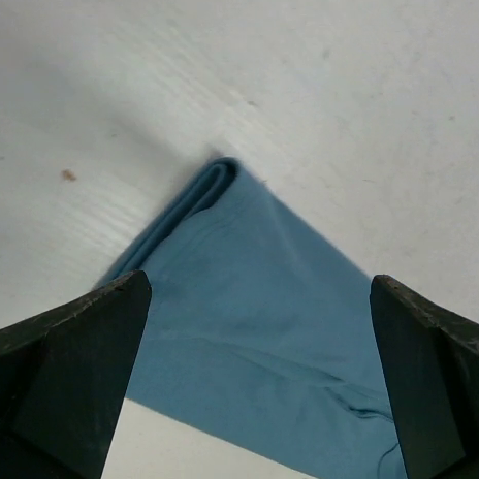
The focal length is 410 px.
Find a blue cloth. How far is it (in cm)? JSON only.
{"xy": [257, 356], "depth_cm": 29.7}
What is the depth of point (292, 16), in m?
0.213
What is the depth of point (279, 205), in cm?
25.5
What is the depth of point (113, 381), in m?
0.118
